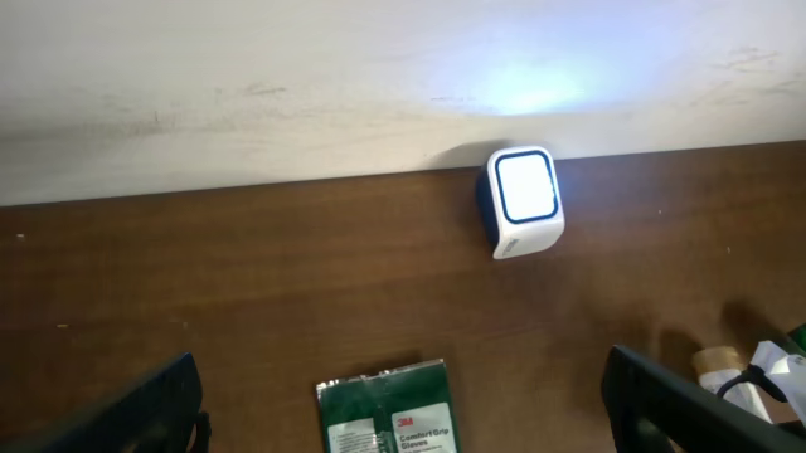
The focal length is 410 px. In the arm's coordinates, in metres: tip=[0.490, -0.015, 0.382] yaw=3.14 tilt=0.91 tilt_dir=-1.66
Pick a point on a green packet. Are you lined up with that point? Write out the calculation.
Green packet: at (387, 410)
Going straight down, the gripper lands at: (360, 412)
Error right in the picture ≈ 0.028 m
Error up in the picture ≈ 0.002 m
Picture right, in the arm's axes = (cos(yaw), sin(yaw)) = (cos(3.14), sin(3.14)) = (-1.000, 0.002)
Picture up, in the arm's axes = (-sin(yaw), cos(yaw)) = (-0.002, -1.000)
Move = error right · picture right + error up · picture up = 0.028 · (-1.000, 0.002) + 0.002 · (-0.002, -1.000) = (-0.028, -0.002) m
Target = tip + move = (0.490, -0.015) + (-0.028, -0.002) = (0.462, -0.017) m
Distance to move = √((-0.028)² + (-0.002)²) = 0.028 m
Lined up (within 0.02 m)? 0.028 ≥ 0.02, so no
